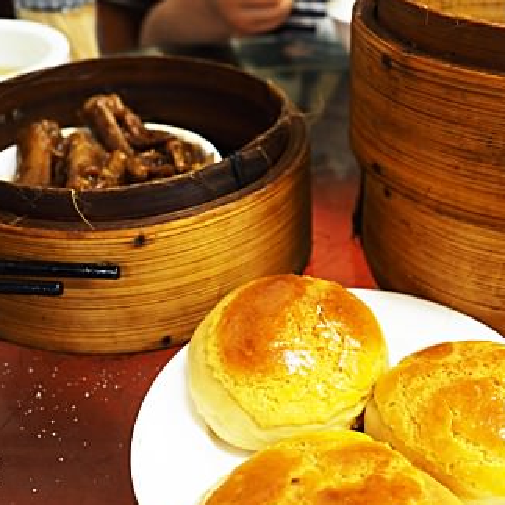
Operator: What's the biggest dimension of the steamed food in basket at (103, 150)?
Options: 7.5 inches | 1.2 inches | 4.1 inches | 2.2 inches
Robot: 4.1 inches
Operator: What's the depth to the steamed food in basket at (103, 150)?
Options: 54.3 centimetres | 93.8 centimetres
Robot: 54.3 centimetres
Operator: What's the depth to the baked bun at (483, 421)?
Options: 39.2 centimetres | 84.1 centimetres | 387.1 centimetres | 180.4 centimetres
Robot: 39.2 centimetres
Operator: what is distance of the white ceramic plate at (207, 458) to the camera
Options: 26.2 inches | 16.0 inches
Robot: 16.0 inches
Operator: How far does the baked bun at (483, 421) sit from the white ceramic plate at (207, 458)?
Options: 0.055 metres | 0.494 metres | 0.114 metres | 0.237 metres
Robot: 0.114 metres
